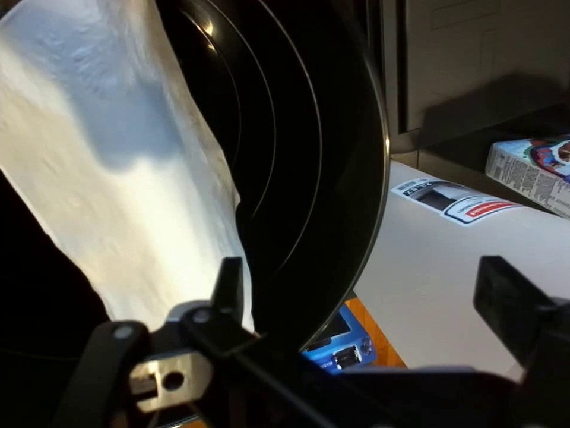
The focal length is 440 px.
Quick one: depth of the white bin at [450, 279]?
Relative to the camera, the white bin at [450, 279] sits at a depth of 0.357m.
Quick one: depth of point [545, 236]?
Relative to the camera, point [545, 236] sits at a depth of 0.326m.
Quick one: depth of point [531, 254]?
Relative to the camera, point [531, 254] sits at a depth of 0.317m.
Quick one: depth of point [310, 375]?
Relative to the camera, point [310, 375] sits at a depth of 0.086m.
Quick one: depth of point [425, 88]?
Relative to the camera, point [425, 88] sits at a depth of 0.531m.
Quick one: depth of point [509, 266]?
Relative to the camera, point [509, 266] sits at a depth of 0.146m.
